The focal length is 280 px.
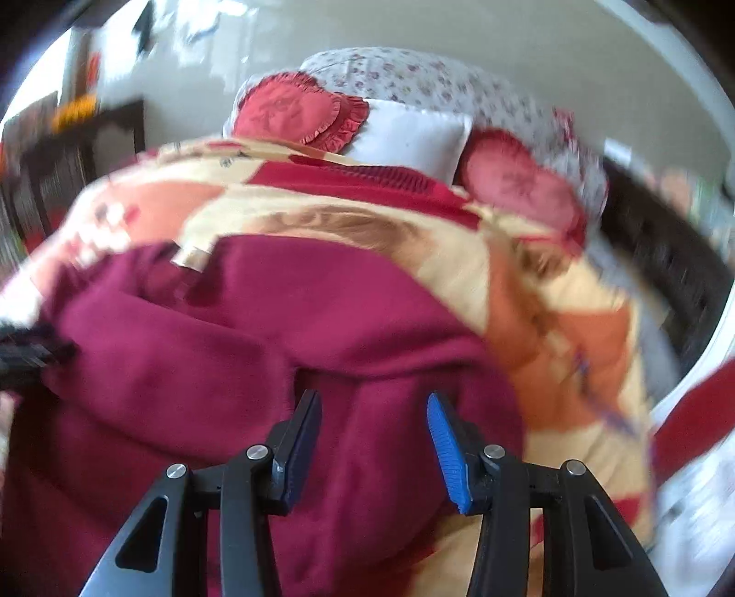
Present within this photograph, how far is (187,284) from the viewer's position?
0.207m

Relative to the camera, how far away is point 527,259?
1.250 feet

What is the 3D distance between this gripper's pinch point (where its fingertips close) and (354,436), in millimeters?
26

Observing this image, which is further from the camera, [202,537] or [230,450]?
[230,450]

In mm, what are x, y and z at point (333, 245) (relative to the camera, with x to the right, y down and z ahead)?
(-27, -59, 204)

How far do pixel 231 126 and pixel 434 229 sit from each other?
917 millimetres

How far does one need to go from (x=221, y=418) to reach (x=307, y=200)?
9.36 inches

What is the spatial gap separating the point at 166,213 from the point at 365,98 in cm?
70.0

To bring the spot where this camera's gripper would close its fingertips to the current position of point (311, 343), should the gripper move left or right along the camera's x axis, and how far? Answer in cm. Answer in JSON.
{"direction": "left", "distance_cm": 3.6}

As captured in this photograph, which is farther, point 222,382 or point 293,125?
point 293,125

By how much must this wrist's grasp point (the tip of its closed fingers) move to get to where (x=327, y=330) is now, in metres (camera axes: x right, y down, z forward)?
(-0.026, -0.034, 0.036)

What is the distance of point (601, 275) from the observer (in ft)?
1.120

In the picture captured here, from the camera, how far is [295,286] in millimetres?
191

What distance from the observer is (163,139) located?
1034mm

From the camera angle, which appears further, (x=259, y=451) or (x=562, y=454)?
(x=562, y=454)

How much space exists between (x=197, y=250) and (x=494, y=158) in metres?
0.775

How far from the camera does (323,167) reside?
35.4 cm

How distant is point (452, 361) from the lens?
0.480 feet

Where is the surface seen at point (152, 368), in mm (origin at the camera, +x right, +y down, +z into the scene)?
(-153, 31, 154)

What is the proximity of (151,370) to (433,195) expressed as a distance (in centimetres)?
42.7

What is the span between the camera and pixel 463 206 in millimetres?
363

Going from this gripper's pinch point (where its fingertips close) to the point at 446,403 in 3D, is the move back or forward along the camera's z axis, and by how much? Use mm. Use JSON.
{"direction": "back", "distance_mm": 24}

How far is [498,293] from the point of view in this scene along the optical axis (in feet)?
0.805

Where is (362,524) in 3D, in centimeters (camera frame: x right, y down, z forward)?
(-0.3, 8.8, 10.3)

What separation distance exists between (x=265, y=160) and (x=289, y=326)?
308 mm

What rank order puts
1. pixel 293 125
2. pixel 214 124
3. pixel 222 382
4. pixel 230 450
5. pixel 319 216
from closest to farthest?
pixel 230 450 → pixel 222 382 → pixel 319 216 → pixel 293 125 → pixel 214 124

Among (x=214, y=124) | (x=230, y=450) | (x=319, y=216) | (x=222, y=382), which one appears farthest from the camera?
(x=214, y=124)
